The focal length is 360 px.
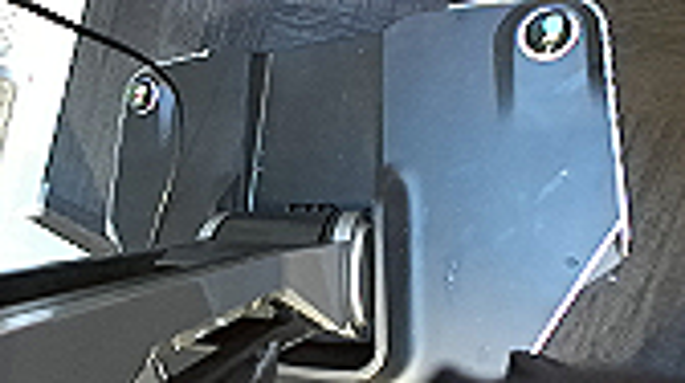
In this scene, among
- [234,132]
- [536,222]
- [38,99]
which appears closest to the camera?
[536,222]

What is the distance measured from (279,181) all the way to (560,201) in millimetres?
323

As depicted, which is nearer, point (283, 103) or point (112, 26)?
point (283, 103)

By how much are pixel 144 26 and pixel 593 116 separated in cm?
97.4

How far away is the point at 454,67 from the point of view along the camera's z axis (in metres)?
0.399

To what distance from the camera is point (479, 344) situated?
0.342 m

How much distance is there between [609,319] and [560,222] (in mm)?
334

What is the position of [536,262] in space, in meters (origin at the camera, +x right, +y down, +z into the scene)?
(0.197, 0.066, 0.344)

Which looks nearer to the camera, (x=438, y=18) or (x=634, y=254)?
(x=438, y=18)

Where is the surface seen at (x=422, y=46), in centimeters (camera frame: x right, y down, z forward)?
(10.4, -17.3, 41.5)

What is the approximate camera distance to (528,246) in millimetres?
348

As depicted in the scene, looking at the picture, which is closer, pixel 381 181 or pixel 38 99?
pixel 381 181

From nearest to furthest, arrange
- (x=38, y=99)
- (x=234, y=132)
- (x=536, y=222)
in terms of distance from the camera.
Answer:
(x=536, y=222) < (x=234, y=132) < (x=38, y=99)

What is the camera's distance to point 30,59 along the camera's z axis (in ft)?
2.733

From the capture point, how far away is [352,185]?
17.40 inches

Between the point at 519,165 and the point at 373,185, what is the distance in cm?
15.9

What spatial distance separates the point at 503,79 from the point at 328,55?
9.09 inches

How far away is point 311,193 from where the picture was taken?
459mm

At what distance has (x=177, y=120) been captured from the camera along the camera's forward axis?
1.715 ft

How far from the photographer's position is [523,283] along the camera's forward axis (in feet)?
1.124

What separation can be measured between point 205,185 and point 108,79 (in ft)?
2.212

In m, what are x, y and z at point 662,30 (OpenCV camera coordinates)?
(0.479, -0.239, 0.513)

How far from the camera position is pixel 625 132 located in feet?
1.753
